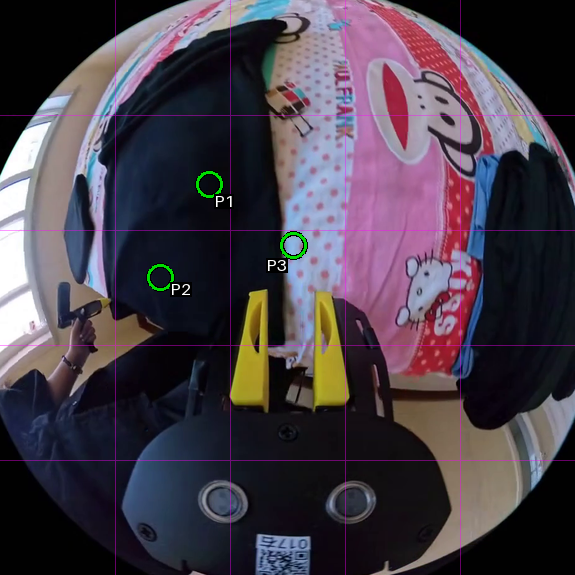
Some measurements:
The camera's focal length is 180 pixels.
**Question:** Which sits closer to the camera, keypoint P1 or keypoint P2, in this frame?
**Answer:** Keypoint P1

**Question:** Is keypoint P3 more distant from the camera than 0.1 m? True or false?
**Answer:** True

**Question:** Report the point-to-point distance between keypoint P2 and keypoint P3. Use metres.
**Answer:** 0.213 m

